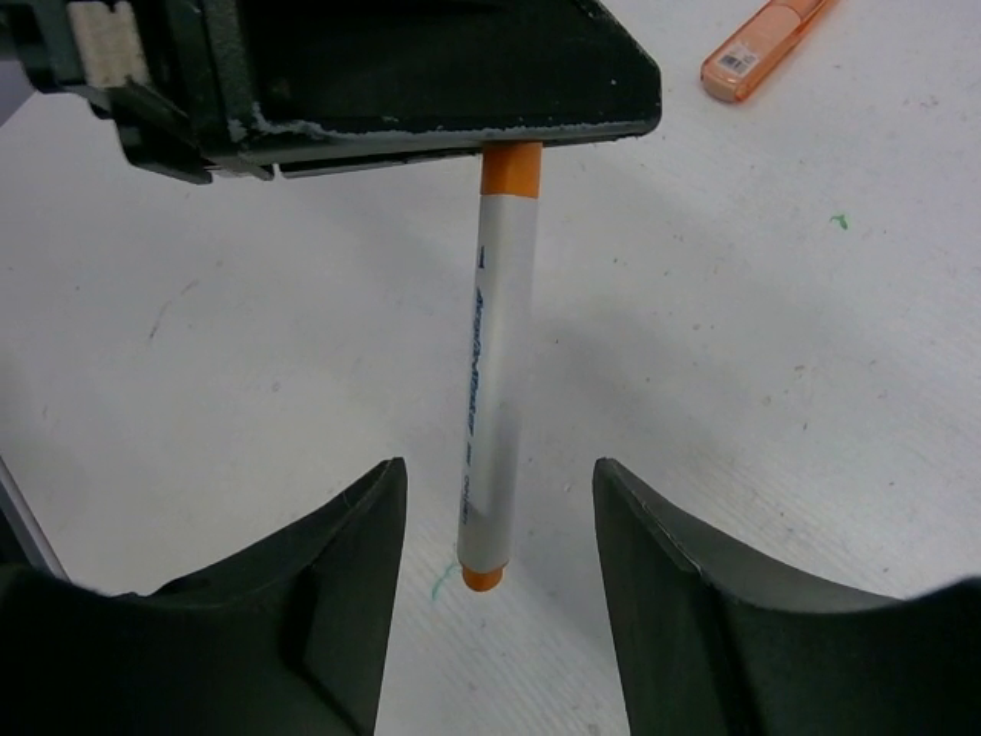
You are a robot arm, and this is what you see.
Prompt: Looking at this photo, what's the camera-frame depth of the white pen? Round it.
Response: Looking through the camera, the white pen is about 13 cm away.

